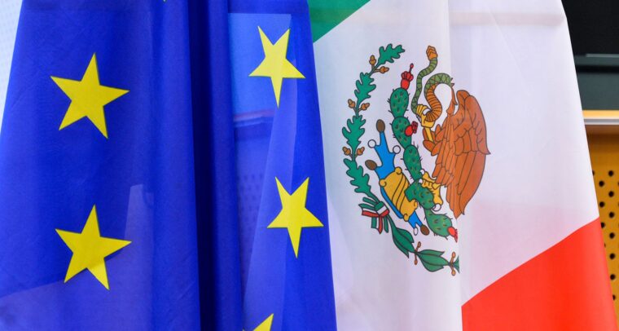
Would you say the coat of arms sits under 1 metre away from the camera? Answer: no
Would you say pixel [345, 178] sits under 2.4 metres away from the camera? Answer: yes
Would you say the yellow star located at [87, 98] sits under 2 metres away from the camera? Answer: yes
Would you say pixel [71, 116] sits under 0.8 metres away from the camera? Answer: no
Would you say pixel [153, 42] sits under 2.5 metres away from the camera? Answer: yes
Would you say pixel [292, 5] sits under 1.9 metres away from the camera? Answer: yes
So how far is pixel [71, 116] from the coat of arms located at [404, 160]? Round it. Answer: around 0.4 metres
